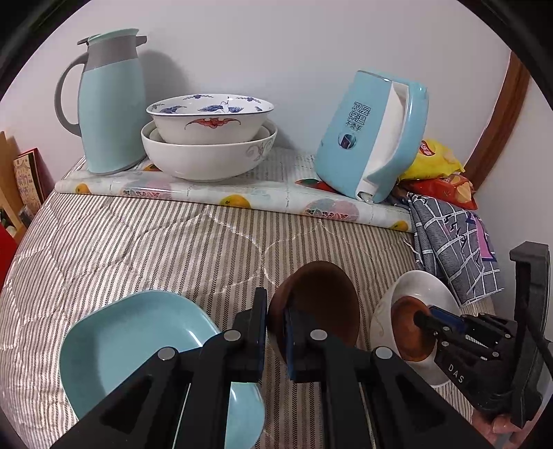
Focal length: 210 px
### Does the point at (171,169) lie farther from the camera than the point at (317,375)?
Yes

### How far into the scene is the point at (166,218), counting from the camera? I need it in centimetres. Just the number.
24.0

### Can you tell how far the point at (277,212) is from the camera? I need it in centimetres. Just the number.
27.8

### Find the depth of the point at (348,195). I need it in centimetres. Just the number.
30.9

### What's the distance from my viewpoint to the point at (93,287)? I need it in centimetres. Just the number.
16.4

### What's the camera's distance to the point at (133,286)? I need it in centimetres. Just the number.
17.9

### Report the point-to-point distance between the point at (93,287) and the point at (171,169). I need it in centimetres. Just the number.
16.6

